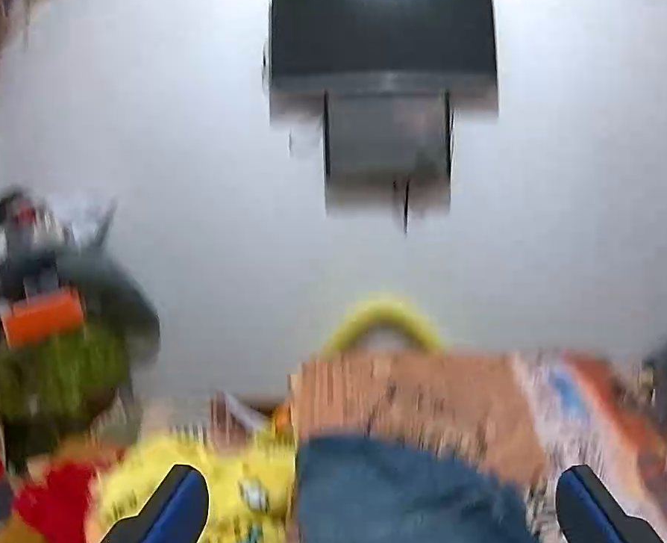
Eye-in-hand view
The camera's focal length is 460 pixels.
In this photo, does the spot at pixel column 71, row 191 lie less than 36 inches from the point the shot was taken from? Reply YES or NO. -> NO.
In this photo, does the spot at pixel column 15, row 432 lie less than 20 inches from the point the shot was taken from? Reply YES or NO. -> NO.
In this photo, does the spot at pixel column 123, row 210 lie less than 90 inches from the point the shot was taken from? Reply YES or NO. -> YES.
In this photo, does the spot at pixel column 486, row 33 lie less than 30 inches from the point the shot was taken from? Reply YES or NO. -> NO.
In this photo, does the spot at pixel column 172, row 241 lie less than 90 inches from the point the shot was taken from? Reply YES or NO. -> YES.
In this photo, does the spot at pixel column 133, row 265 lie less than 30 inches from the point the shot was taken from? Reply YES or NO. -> NO.
